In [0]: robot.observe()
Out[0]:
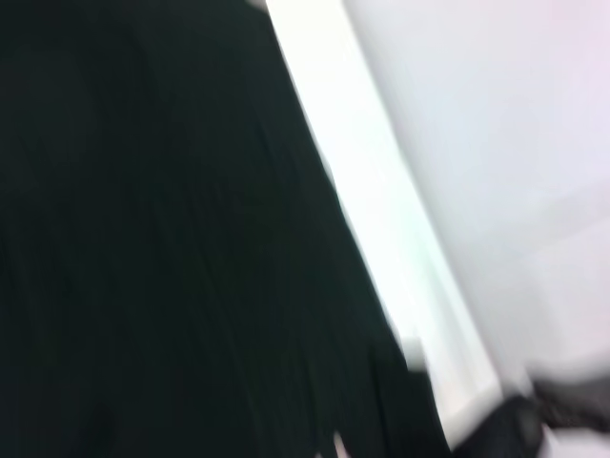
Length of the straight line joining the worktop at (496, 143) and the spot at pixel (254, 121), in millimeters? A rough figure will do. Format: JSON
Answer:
{"estimate_mm": 480}
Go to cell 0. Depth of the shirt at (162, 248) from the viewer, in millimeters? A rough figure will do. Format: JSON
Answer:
{"estimate_mm": 361}
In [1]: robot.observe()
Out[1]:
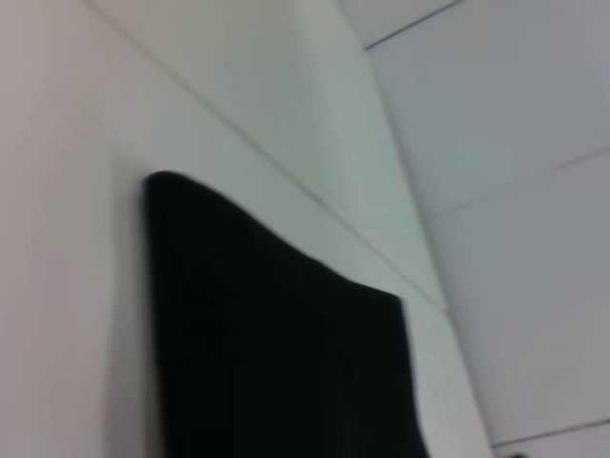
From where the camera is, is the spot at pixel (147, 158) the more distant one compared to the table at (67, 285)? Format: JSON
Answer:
{"estimate": true}
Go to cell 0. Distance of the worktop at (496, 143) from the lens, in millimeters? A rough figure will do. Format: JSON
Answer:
{"estimate_mm": 891}
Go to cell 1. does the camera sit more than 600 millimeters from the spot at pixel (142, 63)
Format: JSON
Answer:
{"estimate": false}
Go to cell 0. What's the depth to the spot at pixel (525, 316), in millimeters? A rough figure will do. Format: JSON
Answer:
{"estimate_mm": 859}
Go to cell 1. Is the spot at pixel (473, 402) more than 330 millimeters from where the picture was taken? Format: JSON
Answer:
{"estimate": true}
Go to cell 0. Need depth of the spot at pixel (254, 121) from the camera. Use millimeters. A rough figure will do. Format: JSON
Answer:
{"estimate_mm": 556}
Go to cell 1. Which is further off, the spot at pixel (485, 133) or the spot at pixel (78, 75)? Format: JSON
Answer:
{"estimate": "spot at pixel (485, 133)"}
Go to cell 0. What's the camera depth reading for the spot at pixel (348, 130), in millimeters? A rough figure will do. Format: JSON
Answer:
{"estimate_mm": 805}
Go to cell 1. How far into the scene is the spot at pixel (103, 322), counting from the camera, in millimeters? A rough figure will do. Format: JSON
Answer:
{"estimate_mm": 237}
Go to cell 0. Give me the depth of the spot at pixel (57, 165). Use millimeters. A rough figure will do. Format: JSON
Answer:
{"estimate_mm": 318}
